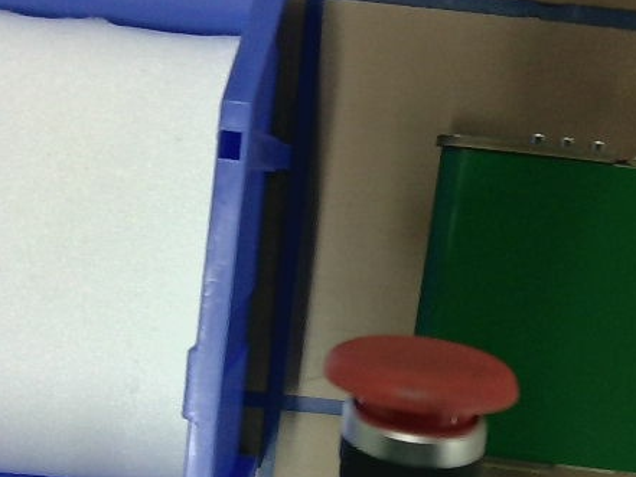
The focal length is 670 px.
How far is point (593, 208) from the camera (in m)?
0.32
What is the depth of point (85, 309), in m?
0.38
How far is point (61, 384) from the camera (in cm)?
38.7
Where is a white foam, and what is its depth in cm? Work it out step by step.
Location: (80, 124)
Endpoints: (42, 472), (90, 21)
Span in the image = √((90 − 42)² + (472 − 21)²) = 454 px
Physical span ≈ 25.6 cm
Distance from the camera = focal length × physical span / span in the image = 670 × 25.6 / 454 = 37.8 cm
